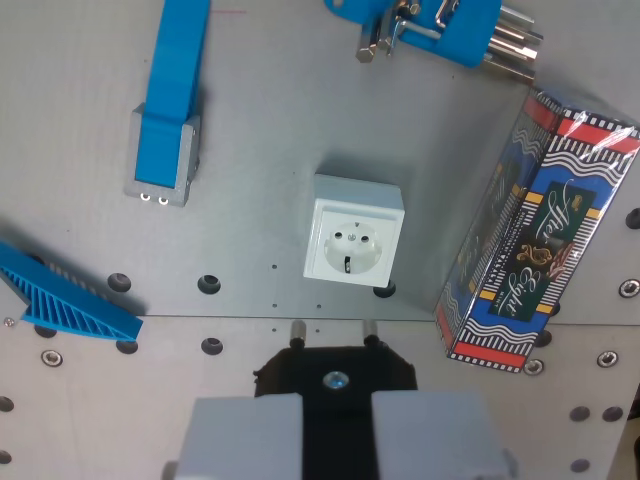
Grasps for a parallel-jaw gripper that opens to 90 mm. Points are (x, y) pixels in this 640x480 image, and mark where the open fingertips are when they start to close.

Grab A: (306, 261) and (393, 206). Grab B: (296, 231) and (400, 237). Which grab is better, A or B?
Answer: B

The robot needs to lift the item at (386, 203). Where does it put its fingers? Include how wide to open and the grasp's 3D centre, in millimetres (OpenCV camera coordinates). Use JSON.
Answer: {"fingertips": [[294, 218], [406, 235]], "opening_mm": 83, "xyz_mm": [19, -13, 436]}

